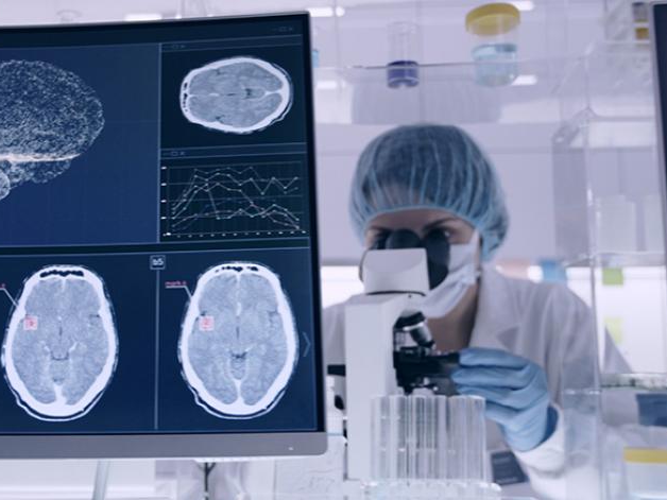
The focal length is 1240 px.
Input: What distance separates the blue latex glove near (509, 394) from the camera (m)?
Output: 1.72
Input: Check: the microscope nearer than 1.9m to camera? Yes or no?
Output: yes
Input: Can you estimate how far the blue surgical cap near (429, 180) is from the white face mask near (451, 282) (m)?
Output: 0.17
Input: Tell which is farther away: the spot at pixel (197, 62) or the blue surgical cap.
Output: blue surgical cap
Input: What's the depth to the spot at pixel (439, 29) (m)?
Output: 2.32
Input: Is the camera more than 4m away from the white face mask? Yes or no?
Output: no
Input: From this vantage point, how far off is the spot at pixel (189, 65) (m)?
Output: 1.22
